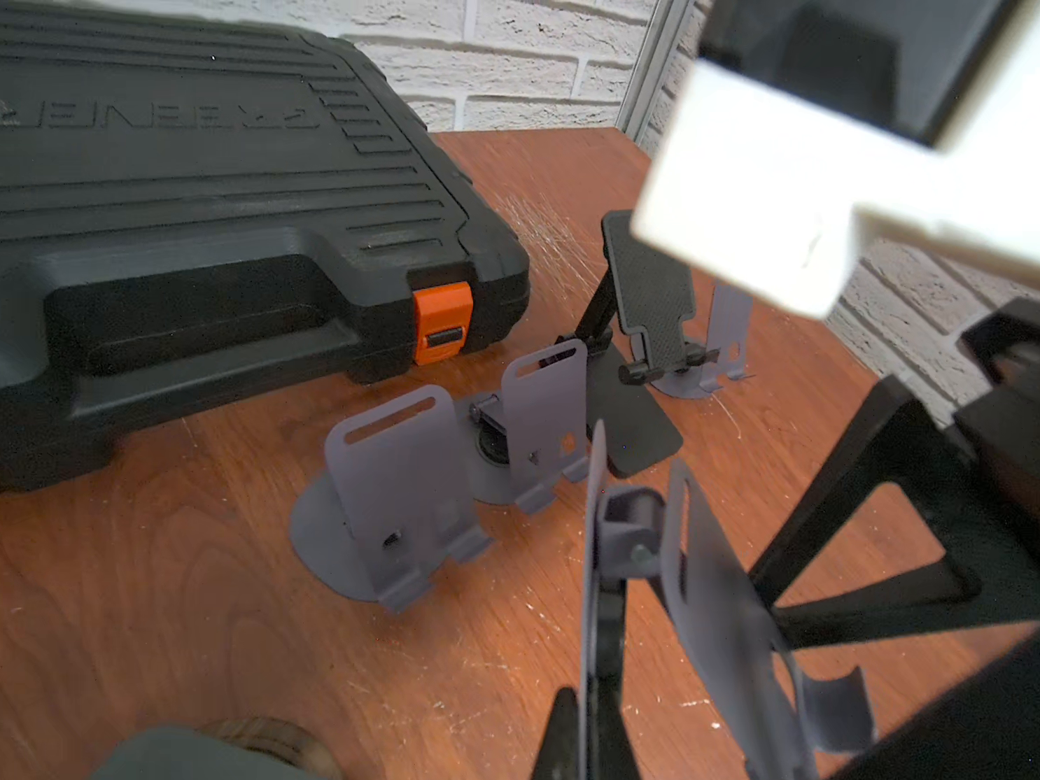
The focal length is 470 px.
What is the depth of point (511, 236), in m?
0.311
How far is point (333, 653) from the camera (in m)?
0.224
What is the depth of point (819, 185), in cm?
5.7
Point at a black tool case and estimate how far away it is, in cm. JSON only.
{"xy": [197, 208], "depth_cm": 23.8}
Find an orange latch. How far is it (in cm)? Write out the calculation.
Position in the image: (444, 304)
Endpoints: (443, 285), (443, 359)
Apparent size = 359 − 285 = 74 px
Real size ≈ 4.4 cm
Depth = focal length × real size ÷ apparent size = 470 × 4.4 ÷ 74 = 27.9 cm
